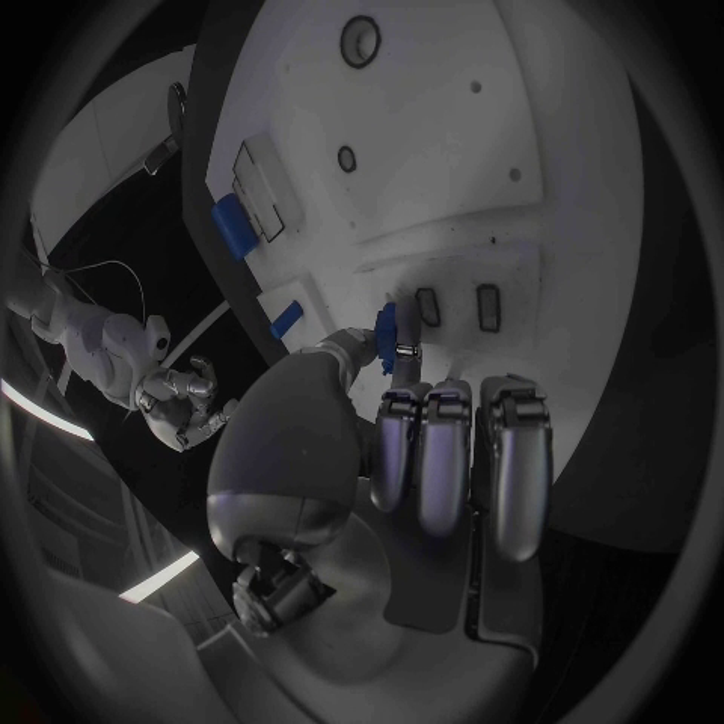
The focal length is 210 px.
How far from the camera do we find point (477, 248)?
8.6 cm

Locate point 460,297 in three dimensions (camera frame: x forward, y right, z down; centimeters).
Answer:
(10.3, 5.2, -2.9)

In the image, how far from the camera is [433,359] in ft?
0.52

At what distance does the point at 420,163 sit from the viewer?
0.07m

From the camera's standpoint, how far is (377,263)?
13.2 cm

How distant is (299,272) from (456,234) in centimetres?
16.2

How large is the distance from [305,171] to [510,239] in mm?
135

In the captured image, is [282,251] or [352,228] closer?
[352,228]

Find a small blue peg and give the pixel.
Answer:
(386, 337)

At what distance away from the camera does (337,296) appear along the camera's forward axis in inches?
7.40

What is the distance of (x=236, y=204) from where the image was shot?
17.5 cm

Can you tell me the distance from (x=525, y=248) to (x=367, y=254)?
0.10 m

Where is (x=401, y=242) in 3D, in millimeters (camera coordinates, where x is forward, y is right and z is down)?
(114, 22, -58)

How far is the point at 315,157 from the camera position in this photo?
100 millimetres

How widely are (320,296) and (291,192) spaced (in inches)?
3.44

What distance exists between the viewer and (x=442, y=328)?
0.12 m

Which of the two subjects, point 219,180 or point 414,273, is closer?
point 414,273
